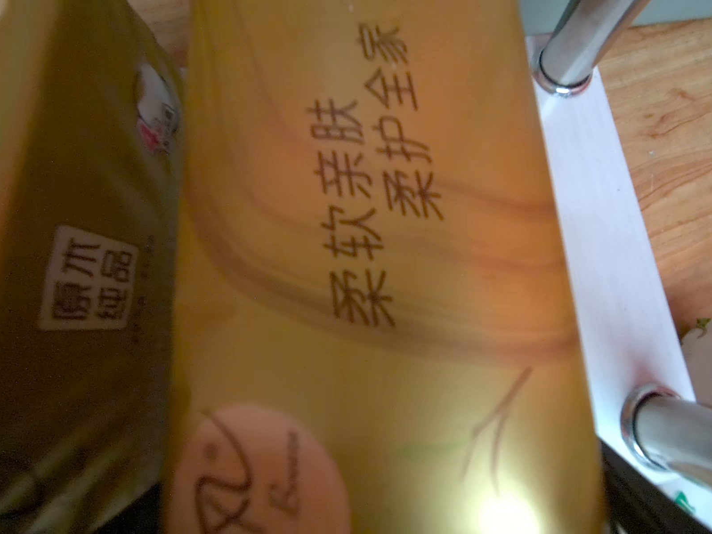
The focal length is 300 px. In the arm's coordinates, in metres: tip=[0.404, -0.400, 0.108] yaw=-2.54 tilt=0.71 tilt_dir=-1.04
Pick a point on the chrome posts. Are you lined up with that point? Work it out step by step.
Chrome posts: pixel (709, 452)
Going straight down, the gripper lands at: (391, 385)
Offset right in the image ~ 0.100 m
Offset up in the image ~ -0.008 m
Image right, in the arm's axes = (cos(yaw), sin(yaw)) = (cos(-2.54), sin(-2.54)) = (-0.824, -0.566)
Image up, in the arm's axes = (-sin(yaw), cos(yaw)) = (0.566, -0.824)
Move = offset right * image right + offset up * image up = 0.100 * (-0.824, -0.566) + (-0.008) * (0.566, -0.824) = (-0.087, -0.050) m
New position = tip + move = (0.404, -0.400) + (-0.087, -0.050) = (0.317, -0.450) m
Length of the move = sqrt((-0.087)**2 + (-0.050)**2) = 0.100 m
Lined up (within 0.02 m)? 0.100 >= 0.02, so no
